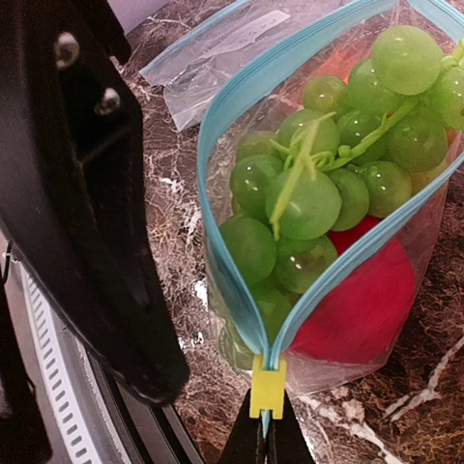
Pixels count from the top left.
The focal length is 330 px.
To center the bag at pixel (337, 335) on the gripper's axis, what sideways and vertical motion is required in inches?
I'd say 0.9 in to the right and 0.4 in up.
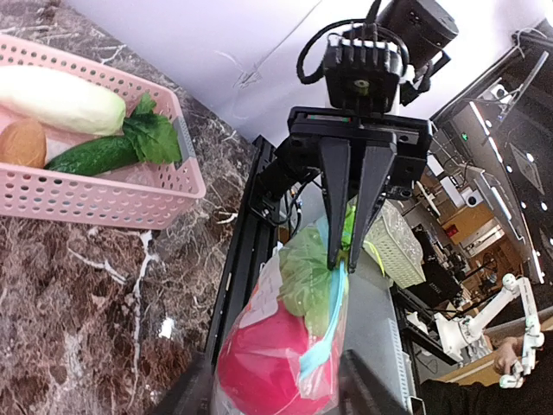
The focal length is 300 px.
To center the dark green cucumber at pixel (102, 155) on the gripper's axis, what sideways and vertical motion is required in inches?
I'd say 7.8 in to the left and 0.8 in up.
